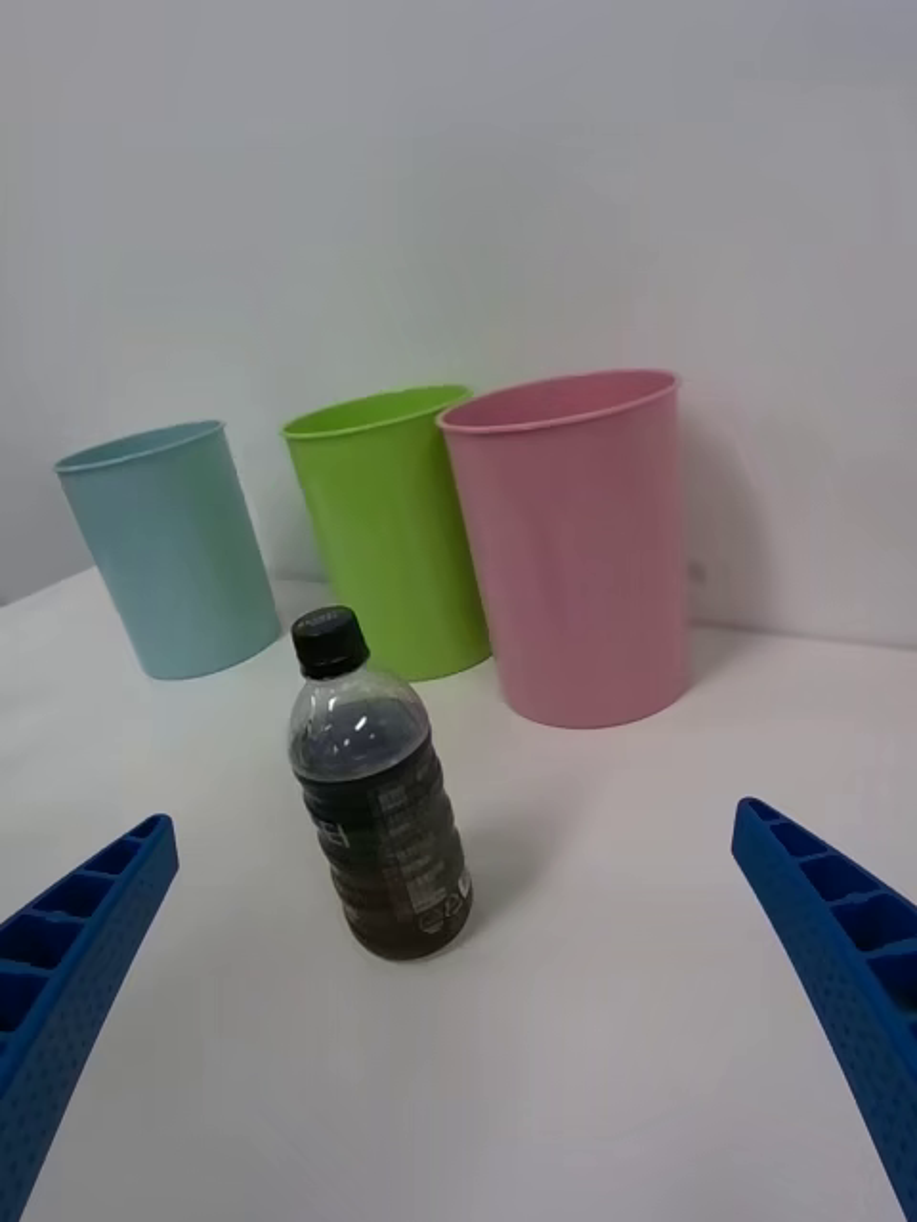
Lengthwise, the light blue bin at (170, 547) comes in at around twenty-six centimetres.
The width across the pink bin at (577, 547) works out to fourteen centimetres.
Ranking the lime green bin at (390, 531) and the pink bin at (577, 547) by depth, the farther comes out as the lime green bin.
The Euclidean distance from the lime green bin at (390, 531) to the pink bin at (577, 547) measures seventeen centimetres.
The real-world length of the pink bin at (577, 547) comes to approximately twenty-seven centimetres.
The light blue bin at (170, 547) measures fifteen centimetres across.
